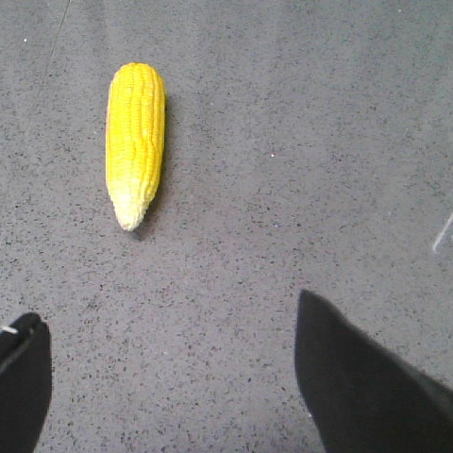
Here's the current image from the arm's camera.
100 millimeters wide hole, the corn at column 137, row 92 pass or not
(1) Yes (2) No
1
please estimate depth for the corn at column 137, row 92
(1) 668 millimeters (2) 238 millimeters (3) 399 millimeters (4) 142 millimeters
3
